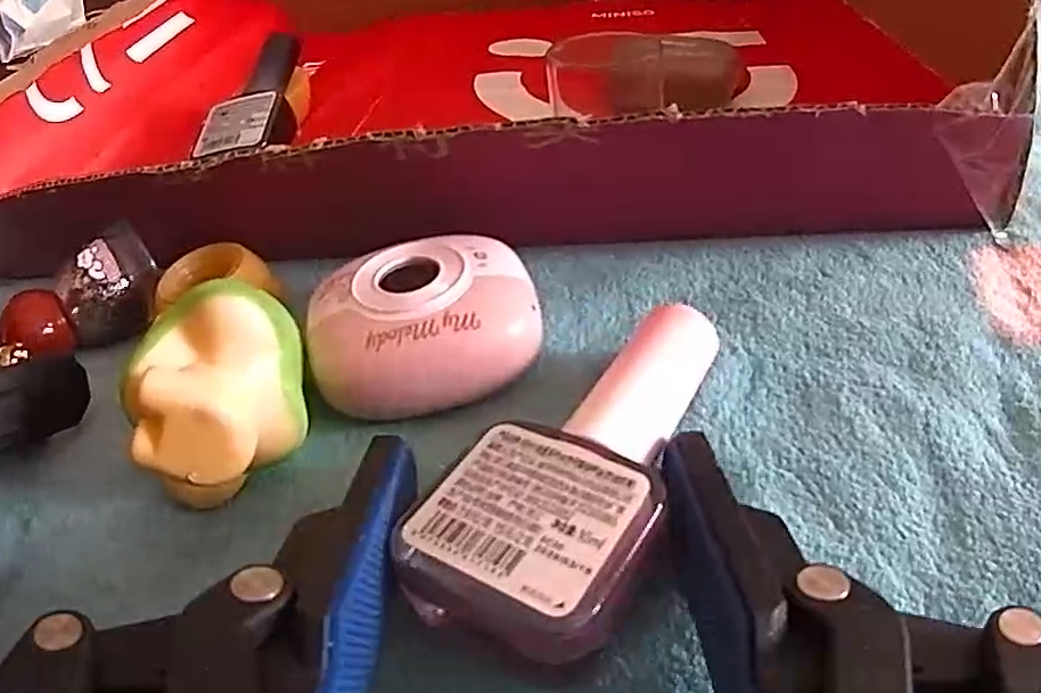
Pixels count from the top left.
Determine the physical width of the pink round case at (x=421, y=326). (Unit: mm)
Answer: 48
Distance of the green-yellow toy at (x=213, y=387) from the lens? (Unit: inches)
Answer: 4.5
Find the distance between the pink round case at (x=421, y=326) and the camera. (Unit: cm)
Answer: 13.3
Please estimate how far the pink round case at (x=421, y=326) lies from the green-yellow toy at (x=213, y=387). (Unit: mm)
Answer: 42
